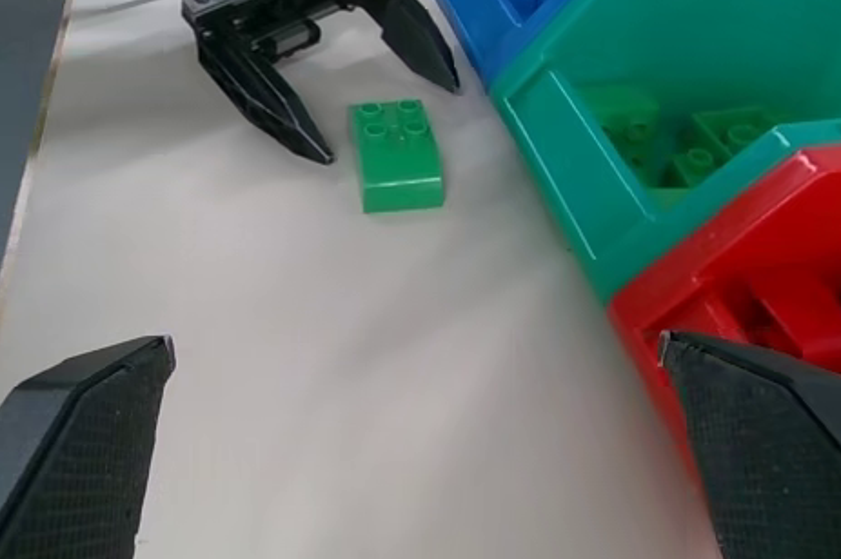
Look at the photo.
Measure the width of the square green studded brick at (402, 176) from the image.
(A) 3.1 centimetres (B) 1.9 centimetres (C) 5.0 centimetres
A
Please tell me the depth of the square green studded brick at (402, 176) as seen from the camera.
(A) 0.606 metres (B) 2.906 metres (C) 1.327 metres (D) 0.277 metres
D
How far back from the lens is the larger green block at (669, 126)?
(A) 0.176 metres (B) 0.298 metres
B
